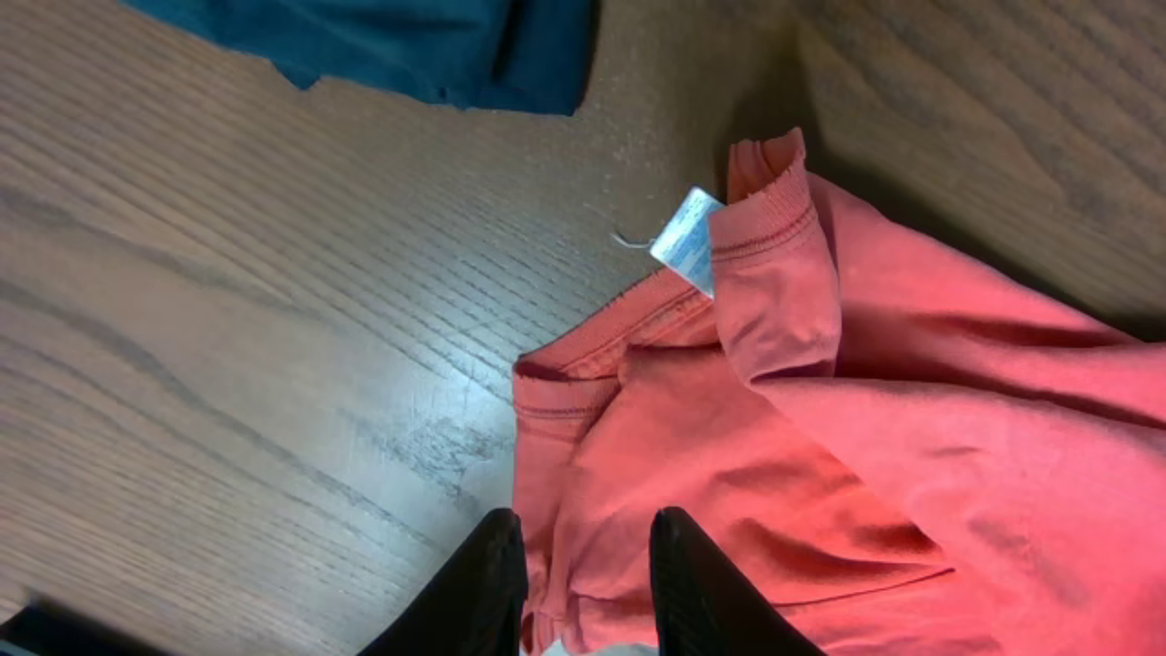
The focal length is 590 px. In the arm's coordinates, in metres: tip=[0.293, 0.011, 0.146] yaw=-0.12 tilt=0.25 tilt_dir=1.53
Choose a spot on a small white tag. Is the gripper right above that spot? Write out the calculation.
Small white tag: pixel (682, 246)
Where the gripper would land: (593, 333)
Offset right in the picture ≈ 0.035 m
Offset up in the picture ≈ 0.036 m
Picture right, in the arm's axes = (cos(yaw), sin(yaw)) = (cos(-0.12), sin(-0.12)) = (0.993, -0.120)
Picture up, in the arm's axes = (-sin(yaw), cos(yaw)) = (0.120, 0.993)
Move = offset right × picture right + offset up × picture up = 0.035 × (0.993, -0.120) + 0.036 × (0.120, 0.993) = (0.039, 0.032) m
Goal = tip + move = (0.293, 0.011) + (0.039, 0.032) = (0.332, 0.043) m
Distance to move = √(0.039² + 0.032²) = 0.050 m
Lined up (within 0.02 m)? 0.050 ≥ 0.02, so no
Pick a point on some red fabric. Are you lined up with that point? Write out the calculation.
Red fabric: pixel (893, 420)
Where the gripper would land: (593, 333)
Offset right in the picture ≈ 0.114 m
Offset up in the picture ≈ -0.027 m
Picture right, in the arm's axes = (cos(yaw), sin(yaw)) = (cos(-0.12), sin(-0.12)) = (0.993, -0.120)
Picture up, in the arm's axes = (-sin(yaw), cos(yaw)) = (0.120, 0.993)
Move = offset right × picture right + offset up × picture up = 0.114 × (0.993, -0.120) + (-0.027) × (0.120, 0.993) = (0.110, -0.040) m
Goal = tip + move = (0.293, 0.011) + (0.110, -0.040) = (0.403, -0.029) m
Distance to move = √(0.110² + (-0.040)²) = 0.117 m
Lined up (within 0.02 m)? 0.117 ≥ 0.02, so no
